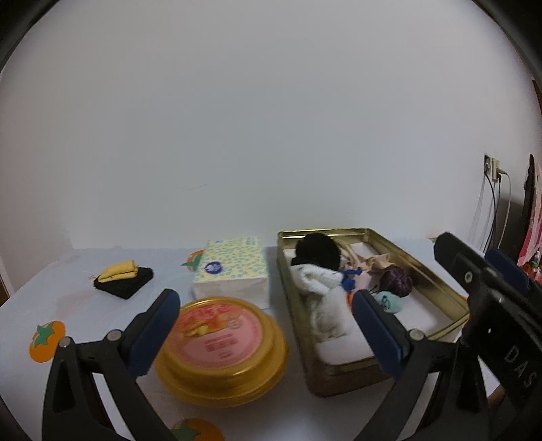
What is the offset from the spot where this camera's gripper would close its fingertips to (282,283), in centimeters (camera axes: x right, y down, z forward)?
(2.8, 5.5, 19.5)

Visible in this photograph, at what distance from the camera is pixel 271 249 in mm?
451

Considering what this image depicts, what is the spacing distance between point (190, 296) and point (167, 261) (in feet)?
0.455

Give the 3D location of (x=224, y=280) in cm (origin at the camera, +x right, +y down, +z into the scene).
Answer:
(-4.9, 6.5, 24.9)

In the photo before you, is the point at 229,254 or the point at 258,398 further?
the point at 229,254

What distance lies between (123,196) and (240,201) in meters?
0.281

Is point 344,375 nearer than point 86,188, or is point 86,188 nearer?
point 344,375

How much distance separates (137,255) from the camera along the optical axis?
16.42 inches

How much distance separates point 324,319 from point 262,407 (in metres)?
0.107

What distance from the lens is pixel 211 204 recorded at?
0.427 m

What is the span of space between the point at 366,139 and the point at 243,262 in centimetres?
35.5

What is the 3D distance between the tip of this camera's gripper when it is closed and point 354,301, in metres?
0.057

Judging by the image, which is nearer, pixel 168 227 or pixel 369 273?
pixel 369 273

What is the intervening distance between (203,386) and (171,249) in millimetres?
378

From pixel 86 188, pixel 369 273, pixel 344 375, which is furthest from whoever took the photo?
pixel 86 188

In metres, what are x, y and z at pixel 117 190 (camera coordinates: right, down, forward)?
(-0.347, -0.086, 0.402)

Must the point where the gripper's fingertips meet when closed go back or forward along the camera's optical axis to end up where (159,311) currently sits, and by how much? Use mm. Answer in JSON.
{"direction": "back", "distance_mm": 49}

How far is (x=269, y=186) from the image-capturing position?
16.52 inches

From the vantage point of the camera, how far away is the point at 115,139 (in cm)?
36.0

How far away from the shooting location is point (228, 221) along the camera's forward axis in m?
0.442

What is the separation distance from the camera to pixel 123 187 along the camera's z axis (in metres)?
0.401

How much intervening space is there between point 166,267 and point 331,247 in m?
0.303

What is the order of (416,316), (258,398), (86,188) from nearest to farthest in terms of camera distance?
(258,398), (416,316), (86,188)

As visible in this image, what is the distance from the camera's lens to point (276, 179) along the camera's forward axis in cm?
41.4

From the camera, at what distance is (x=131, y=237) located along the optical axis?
1.459 feet

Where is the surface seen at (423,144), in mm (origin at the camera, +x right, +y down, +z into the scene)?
(399, -206, 387)

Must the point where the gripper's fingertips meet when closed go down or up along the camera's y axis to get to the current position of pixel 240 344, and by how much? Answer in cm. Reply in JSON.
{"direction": "down", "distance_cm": 6.1}
